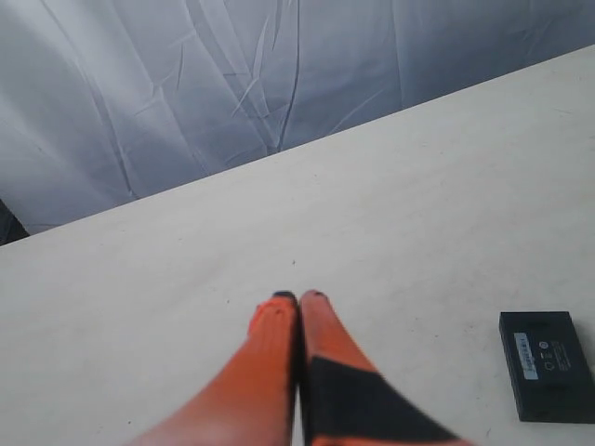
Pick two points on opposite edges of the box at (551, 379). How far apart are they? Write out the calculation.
Real size ~ 8.6 cm
Edge pixels: (537, 311), (561, 422)
Size in the image = sqrt((561 - 537)**2 + (422 - 311)**2) = 114 px
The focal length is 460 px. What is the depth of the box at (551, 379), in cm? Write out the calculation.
Depth = focal length * real size / size in the image = 460 * 8.6 / 114 = 34.7 cm
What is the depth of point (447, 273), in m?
0.47
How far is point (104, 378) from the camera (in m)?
0.46
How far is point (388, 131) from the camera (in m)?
0.70
